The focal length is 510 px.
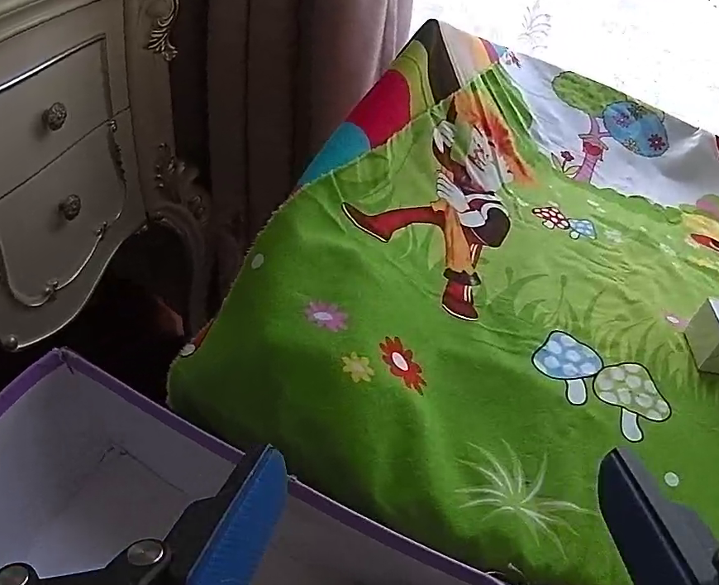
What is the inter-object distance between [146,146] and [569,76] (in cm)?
57.5

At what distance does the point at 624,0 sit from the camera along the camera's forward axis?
555mm

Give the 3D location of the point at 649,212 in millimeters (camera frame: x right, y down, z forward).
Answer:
(313, -92, 489)

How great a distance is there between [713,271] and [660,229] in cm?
7.3

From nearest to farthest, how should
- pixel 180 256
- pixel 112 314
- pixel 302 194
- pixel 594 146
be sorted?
pixel 302 194 → pixel 594 146 → pixel 180 256 → pixel 112 314

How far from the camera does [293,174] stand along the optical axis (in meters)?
0.711

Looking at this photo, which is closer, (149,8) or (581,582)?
(581,582)

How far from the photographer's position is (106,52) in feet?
1.582

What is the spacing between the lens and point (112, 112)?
53.4 centimetres

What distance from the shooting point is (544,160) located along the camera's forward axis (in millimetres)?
524

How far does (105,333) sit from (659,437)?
1134 mm

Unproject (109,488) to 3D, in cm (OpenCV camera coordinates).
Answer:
(-19.0, 13.9, 32.5)

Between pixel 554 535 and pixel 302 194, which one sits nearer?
pixel 554 535

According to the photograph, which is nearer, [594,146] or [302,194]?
[302,194]

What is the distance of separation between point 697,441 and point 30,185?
2.046 feet

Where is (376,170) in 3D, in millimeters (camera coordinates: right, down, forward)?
(11, -88, 362)

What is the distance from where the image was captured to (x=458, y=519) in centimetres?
22.7

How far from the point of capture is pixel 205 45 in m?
0.578

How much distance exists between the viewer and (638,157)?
0.566m

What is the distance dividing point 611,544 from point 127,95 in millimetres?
651

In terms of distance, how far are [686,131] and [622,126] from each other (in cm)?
9.9

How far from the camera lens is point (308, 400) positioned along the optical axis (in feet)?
0.845

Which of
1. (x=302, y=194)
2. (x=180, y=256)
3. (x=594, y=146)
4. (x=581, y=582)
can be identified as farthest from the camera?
(x=180, y=256)
